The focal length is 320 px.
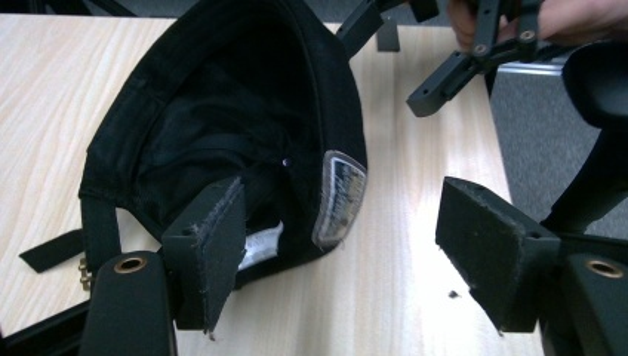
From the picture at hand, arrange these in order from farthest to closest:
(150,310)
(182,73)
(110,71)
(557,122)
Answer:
(557,122)
(110,71)
(182,73)
(150,310)

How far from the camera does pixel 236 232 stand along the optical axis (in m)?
0.089

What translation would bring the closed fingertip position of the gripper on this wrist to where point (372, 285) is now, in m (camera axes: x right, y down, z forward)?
(0.027, 0.059, 0.086)

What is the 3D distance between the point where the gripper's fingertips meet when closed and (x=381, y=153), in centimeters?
14.3

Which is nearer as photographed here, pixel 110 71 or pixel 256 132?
pixel 256 132

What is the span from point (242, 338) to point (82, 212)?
4.65 inches

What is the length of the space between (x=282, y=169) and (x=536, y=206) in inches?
38.10

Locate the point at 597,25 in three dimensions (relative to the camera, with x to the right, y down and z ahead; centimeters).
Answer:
(18.0, -9.7, 20.3)

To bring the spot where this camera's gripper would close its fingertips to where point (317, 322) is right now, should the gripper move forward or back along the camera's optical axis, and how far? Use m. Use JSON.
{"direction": "forward", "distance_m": 0.077}

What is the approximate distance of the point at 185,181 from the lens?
0.756 feet

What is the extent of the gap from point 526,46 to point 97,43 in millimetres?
373

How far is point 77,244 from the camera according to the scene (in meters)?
0.212

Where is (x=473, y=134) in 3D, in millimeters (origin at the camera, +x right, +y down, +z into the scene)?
(126, -35, 254)

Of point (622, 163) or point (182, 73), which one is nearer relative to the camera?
point (182, 73)

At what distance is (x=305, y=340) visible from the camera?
0.609 ft

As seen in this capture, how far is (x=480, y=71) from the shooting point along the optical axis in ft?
0.621

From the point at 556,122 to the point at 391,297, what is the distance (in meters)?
1.191

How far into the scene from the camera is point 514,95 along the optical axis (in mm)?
1130

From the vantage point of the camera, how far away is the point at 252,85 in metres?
0.240

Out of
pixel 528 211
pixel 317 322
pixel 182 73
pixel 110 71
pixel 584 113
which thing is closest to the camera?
pixel 317 322

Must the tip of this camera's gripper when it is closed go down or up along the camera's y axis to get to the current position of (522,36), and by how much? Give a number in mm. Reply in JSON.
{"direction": "up", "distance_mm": 84}

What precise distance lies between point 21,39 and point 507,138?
1.173m

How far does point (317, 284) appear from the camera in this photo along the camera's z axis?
0.201 m

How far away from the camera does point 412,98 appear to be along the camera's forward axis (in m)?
0.191

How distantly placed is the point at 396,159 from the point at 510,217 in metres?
0.175

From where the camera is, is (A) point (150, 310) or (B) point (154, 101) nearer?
(A) point (150, 310)

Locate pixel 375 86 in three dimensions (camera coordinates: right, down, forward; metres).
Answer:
(0.054, -0.080, 0.282)
